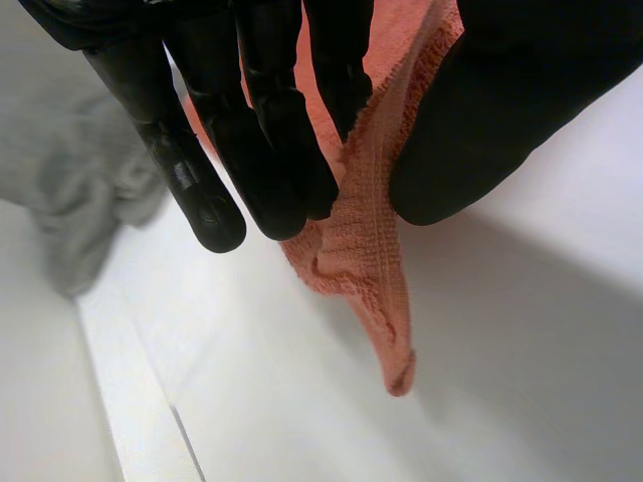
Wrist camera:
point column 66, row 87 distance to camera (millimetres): 617
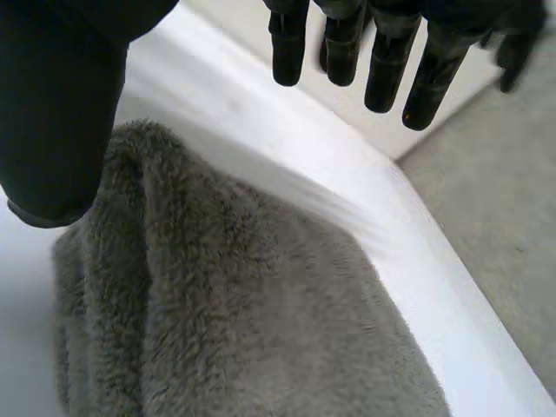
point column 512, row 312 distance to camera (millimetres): 612
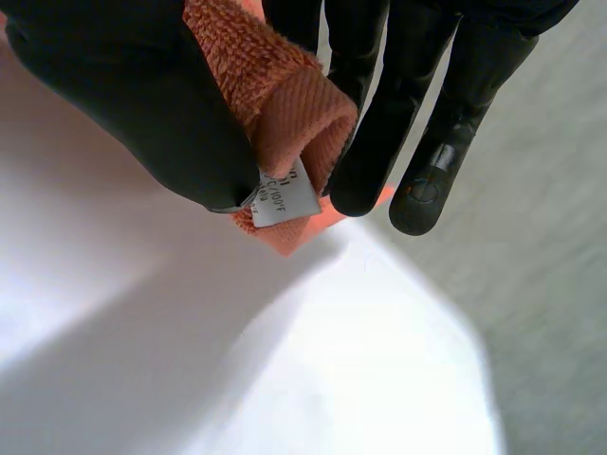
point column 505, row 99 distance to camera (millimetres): 513
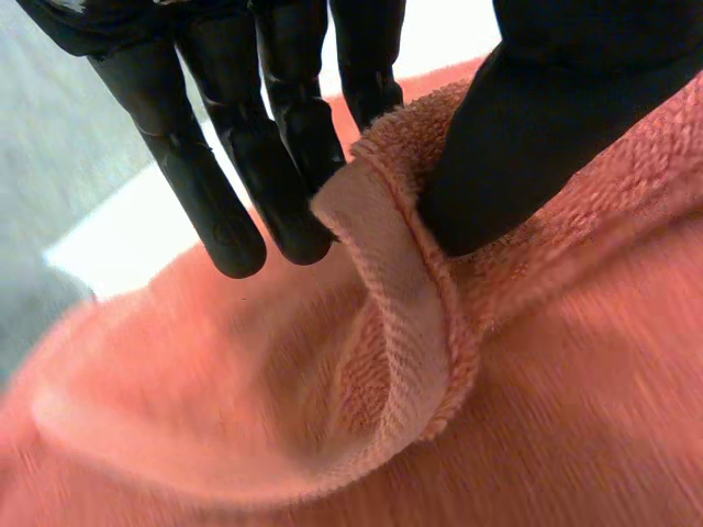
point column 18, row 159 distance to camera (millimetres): 489
